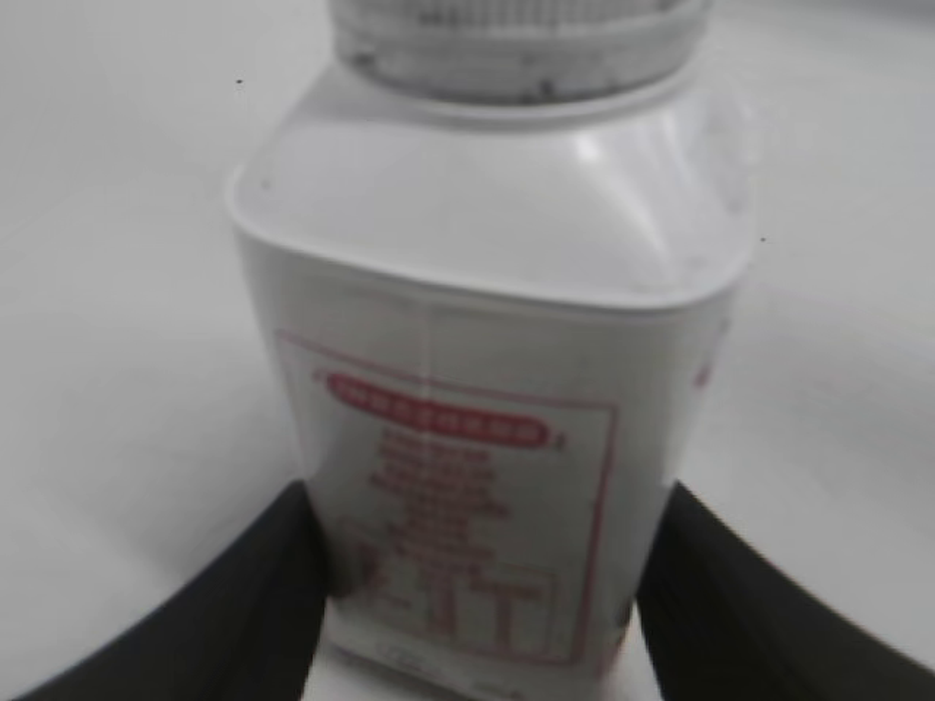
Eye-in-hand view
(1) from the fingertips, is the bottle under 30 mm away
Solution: No
